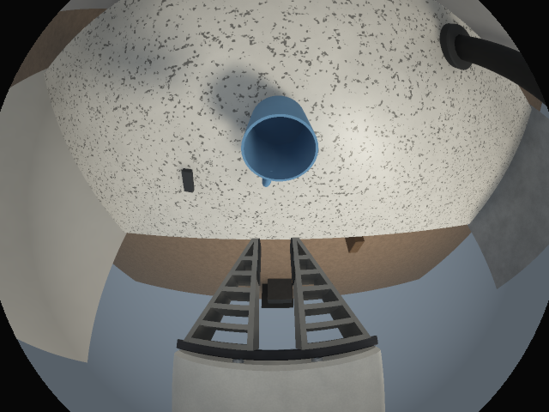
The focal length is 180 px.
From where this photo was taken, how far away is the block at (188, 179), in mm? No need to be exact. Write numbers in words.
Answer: three hundred twenty-five millimetres
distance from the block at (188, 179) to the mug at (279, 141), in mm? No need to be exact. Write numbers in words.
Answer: one hundred ninety-one millimetres
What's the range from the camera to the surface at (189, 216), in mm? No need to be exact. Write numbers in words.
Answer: four hundred twenty-four millimetres
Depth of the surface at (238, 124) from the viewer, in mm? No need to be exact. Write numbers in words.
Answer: two hundred sixty-two millimetres
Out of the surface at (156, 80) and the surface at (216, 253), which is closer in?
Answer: the surface at (156, 80)
